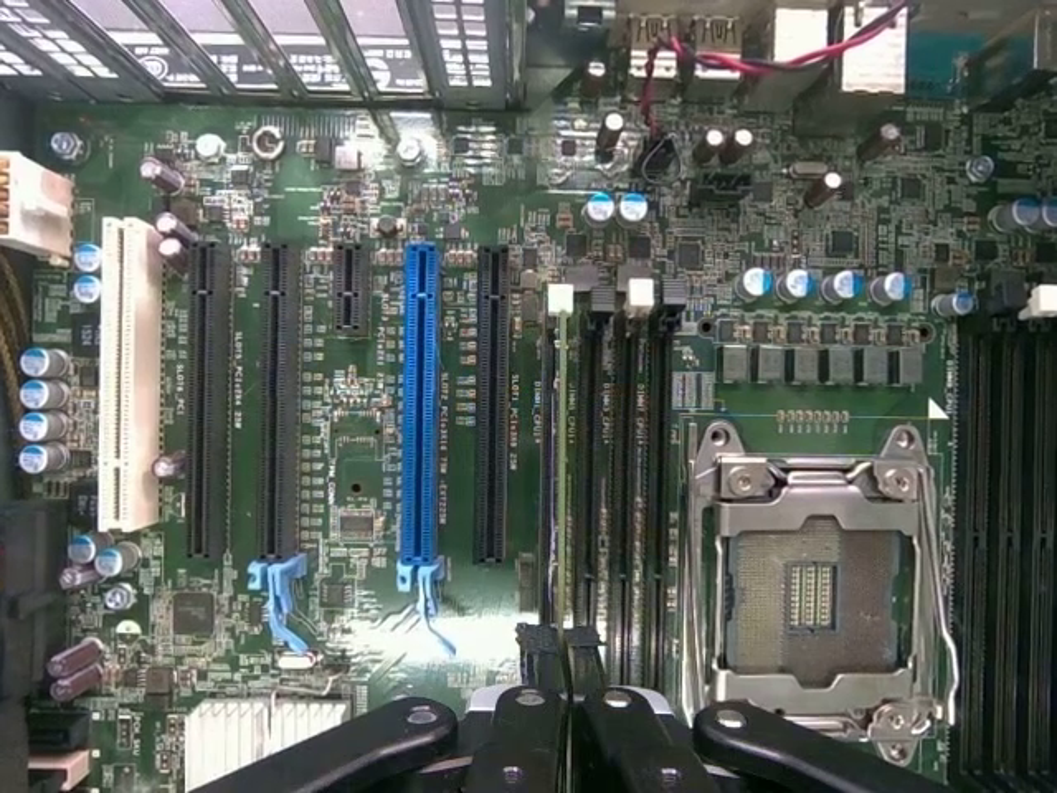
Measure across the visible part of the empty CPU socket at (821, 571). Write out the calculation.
True span ≈ 7.6 cm
Edges: (818, 716), (824, 456)
Apparent span = √((824 − 818)² + (716 − 456)²) = 260 px
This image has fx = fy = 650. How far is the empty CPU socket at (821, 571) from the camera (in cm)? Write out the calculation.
Distance from the camera = focal length × true span / apparent span = 650 × 7.6 / 260 = 19.0 cm
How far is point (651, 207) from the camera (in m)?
0.19
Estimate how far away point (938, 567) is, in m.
0.19
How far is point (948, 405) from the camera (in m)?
0.20
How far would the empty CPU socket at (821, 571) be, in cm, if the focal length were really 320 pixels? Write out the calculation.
Distance from the camera = focal length × true span / apparent span = 320 × 7.6 / 260 = 9.4 cm
